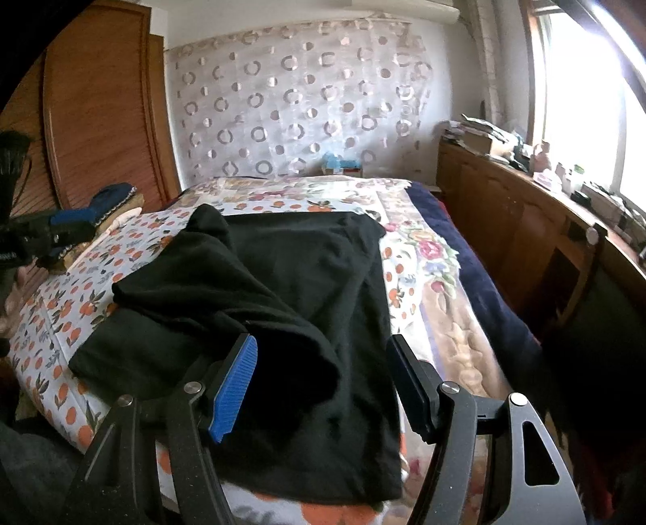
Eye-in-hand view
The navy blanket at (x=477, y=283) or the point at (x=397, y=158): which one is nearer the camera? navy blanket at (x=477, y=283)
The long wooden cabinet at (x=525, y=226) or the patterned curtain at (x=303, y=101): which one is nearer the camera? long wooden cabinet
The point at (x=384, y=65) or the point at (x=440, y=292): which one is nearer the camera? point at (x=440, y=292)
The point at (x=294, y=126) or the point at (x=213, y=372): which one is nearer the camera? point at (x=213, y=372)
